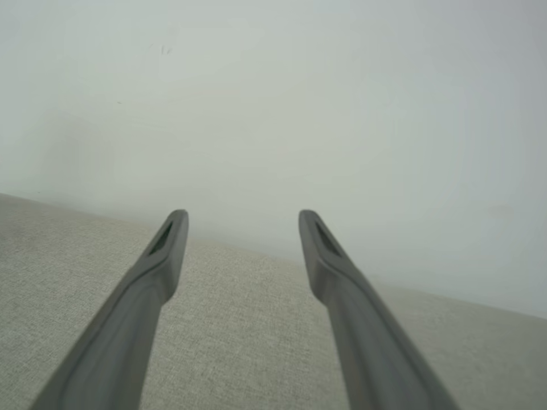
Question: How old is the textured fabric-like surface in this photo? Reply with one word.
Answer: Unknown

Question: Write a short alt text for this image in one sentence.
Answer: Two grey gripper fingers point toward a bare, textured surface in front of a pale wall.

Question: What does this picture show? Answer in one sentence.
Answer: The picture shows two dark grey gripper fingers reaching over an empty, greyish-beige textured surface, with a plain pale wall behind it.

Question: I'd like the distance from the camera to the spot at (131,281). [inches] Format: JSON
Answer: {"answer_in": 2.8}

Question: What margin of depth does the spot at (74,186) have over the plain pale wall at (275,85) (inches)? Format: JSON
Answer: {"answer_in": 6.2}

Question: How far is the spot at (432,255) from the plain pale wall at (275,85) (inches)? Format: JSON
Answer: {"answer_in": 14.5}

